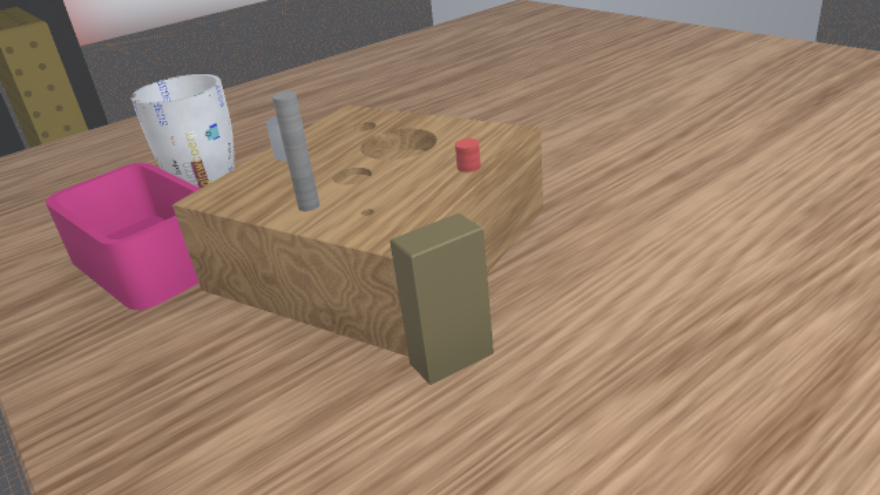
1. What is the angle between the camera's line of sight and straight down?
59 degrees
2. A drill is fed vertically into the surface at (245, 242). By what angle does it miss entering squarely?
90 degrees
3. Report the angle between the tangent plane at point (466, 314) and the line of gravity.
0 degrees
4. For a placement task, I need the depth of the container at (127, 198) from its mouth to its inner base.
4.4 cm
